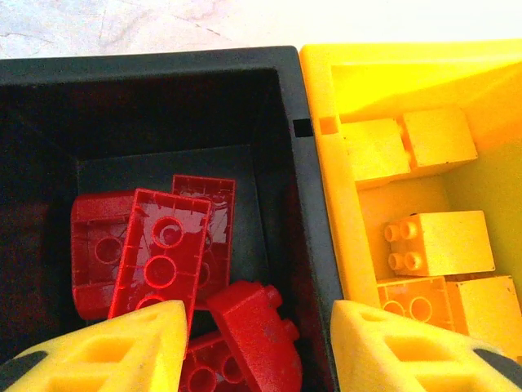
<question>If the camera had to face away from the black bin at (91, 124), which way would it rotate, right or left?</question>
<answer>right</answer>
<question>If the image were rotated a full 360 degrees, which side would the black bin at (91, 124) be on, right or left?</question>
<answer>left</answer>
